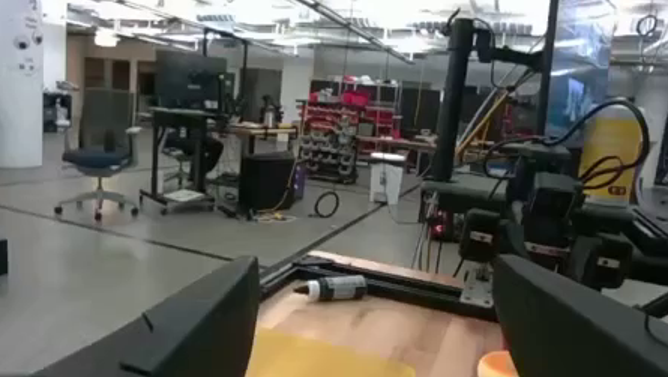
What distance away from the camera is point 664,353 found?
63mm

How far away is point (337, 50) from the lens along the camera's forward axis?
5.74 metres

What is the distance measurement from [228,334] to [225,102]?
5.02 m

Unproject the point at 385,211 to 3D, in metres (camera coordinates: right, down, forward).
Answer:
(0.553, 0.244, 5.266)

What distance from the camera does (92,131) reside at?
3.91 meters

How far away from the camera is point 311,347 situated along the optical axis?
50.5cm

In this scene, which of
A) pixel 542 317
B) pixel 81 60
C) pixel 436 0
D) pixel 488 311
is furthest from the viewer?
pixel 81 60

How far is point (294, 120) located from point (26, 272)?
345.8 centimetres

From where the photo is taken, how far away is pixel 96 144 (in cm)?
392.3

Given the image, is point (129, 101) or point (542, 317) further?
point (129, 101)

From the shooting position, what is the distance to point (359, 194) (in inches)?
238.00

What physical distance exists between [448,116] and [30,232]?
11.848 ft

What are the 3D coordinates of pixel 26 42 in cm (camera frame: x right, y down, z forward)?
(-338.4, -160.1, 530.6)

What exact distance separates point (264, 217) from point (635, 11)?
14.721 feet

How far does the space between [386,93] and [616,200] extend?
15.473 ft

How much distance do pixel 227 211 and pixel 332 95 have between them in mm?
1860

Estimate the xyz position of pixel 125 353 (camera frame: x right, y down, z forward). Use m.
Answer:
(-0.027, 0.021, 0.063)

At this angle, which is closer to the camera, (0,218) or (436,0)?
(0,218)

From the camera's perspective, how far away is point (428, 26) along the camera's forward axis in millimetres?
5511

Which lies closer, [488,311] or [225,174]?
[488,311]

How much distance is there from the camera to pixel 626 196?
107.4 centimetres

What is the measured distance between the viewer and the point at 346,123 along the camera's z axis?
5585 mm

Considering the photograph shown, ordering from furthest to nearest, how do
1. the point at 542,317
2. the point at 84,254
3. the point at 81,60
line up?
1. the point at 81,60
2. the point at 84,254
3. the point at 542,317
